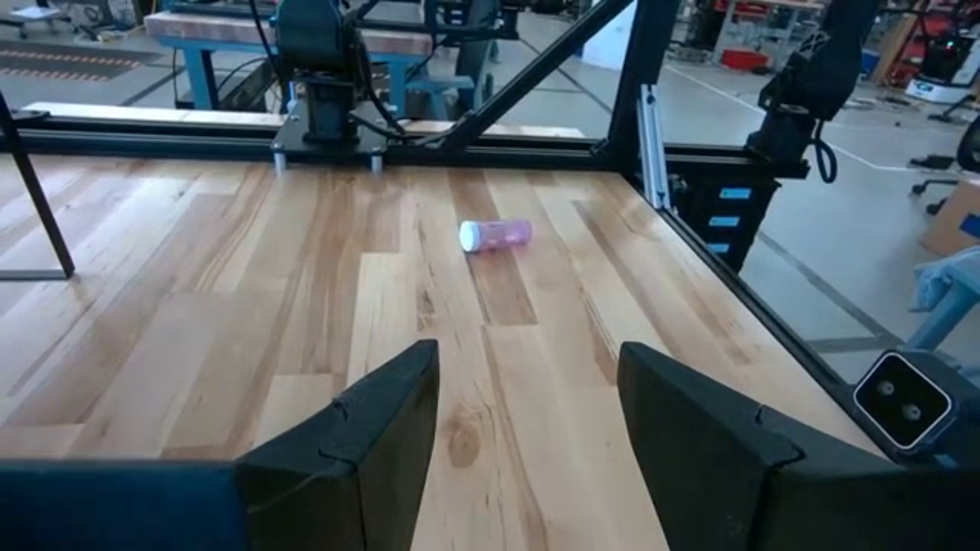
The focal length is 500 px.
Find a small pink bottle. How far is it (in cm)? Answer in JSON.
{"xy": [484, 236], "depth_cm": 43.5}
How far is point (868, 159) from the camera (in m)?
3.71
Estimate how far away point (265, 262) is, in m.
0.40
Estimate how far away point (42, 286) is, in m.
0.34
